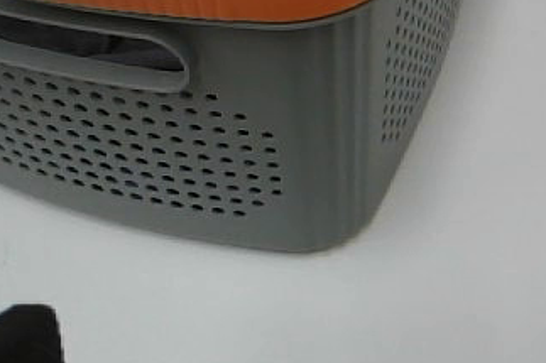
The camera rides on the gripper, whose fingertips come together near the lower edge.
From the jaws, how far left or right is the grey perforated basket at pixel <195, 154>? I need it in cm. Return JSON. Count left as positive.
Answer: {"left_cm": 8.3}
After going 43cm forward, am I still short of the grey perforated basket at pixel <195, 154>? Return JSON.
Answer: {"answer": false}
